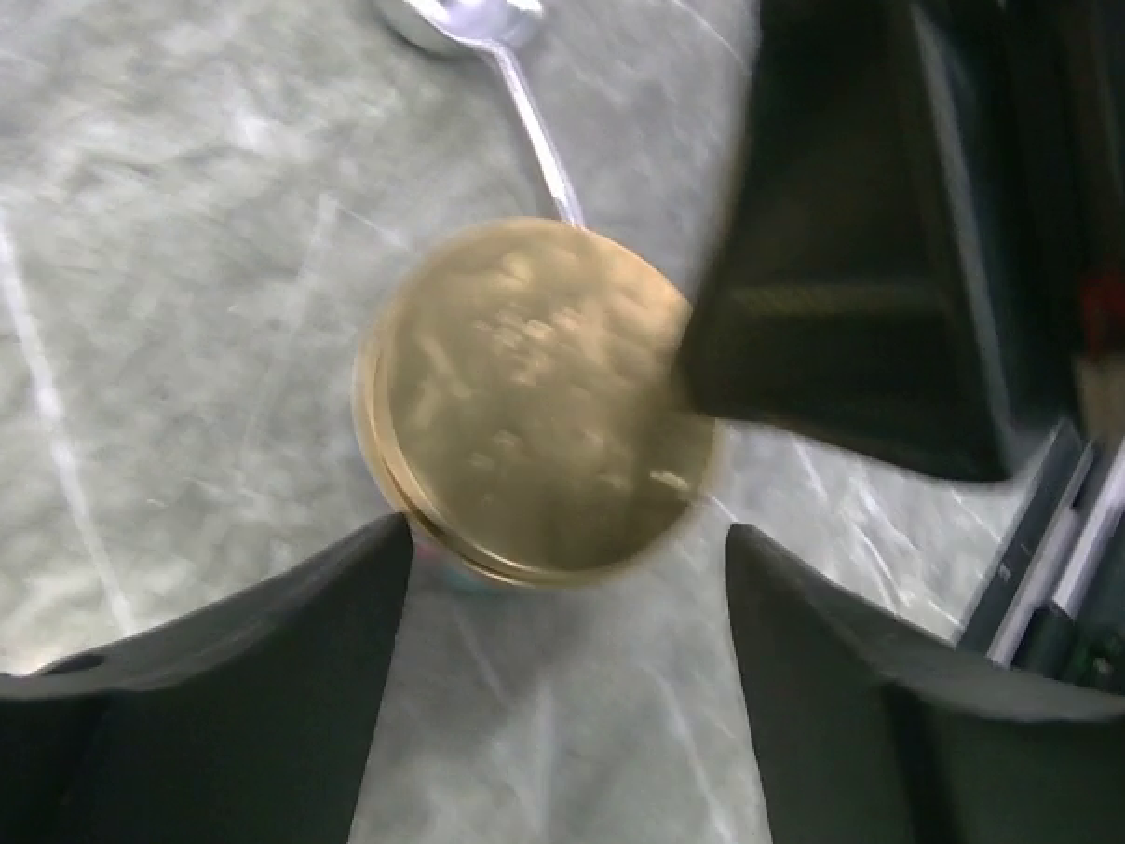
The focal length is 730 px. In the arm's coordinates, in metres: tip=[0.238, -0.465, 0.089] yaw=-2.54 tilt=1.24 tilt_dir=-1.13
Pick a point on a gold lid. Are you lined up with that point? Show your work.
Gold lid: at (528, 423)
Where the gripper would land if it went straight down: (559, 541)
Offset right in the image ≈ -0.007 m
Offset up in the image ≈ 0.025 m
Image right, in the arm's axes = (cos(yaw), sin(yaw)) = (cos(-2.54), sin(-2.54)) = (-0.824, -0.566)
Image up, in the arm's axes = (-sin(yaw), cos(yaw)) = (0.566, -0.824)
Move = offset right × image right + offset up × image up = -0.007 × (-0.824, -0.566) + 0.025 × (0.566, -0.824) = (0.020, -0.017) m
New position = tip + move = (0.238, -0.465) + (0.020, -0.017) = (0.258, -0.482) m
Length of the move = √(0.020² + (-0.017)²) = 0.026 m
Lined up (within 0.02 m)? 0.026 ≥ 0.02, so no
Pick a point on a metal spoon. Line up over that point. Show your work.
Metal spoon: at (490, 28)
Where the gripper would land if it went straight down: (559, 541)
Offset right in the image ≈ -0.014 m
Offset up in the image ≈ 0.174 m
Image right, in the arm's axes = (cos(yaw), sin(yaw)) = (cos(-2.54), sin(-2.54)) = (-0.824, -0.566)
Image up, in the arm's axes = (-sin(yaw), cos(yaw)) = (0.566, -0.824)
Move = offset right × image right + offset up × image up = -0.014 × (-0.824, -0.566) + 0.174 × (0.566, -0.824) = (0.110, -0.135) m
New position = tip + move = (0.238, -0.465) + (0.110, -0.135) = (0.348, -0.600) m
Length of the move = √(0.110² + (-0.135)²) = 0.174 m
Lined up before the move (within 0.02 m)? 0.174 ≥ 0.02, so no
